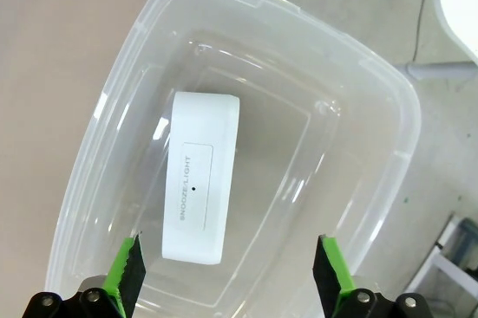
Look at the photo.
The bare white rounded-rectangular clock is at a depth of 9 inches.
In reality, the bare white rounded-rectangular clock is 2 inches wide.
